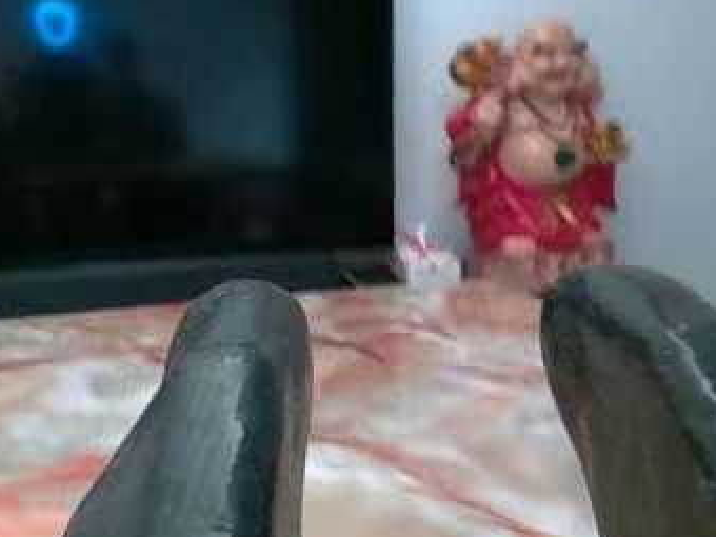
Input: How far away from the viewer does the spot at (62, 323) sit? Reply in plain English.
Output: 81.8cm, roughly.
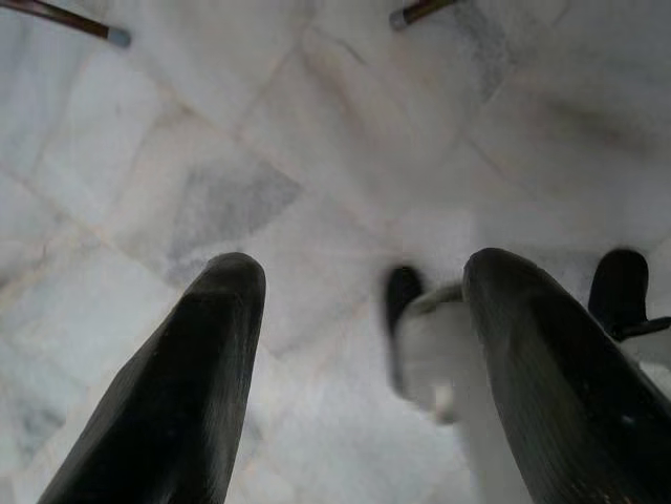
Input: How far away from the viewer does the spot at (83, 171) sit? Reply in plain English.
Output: 68.6cm, roughly.
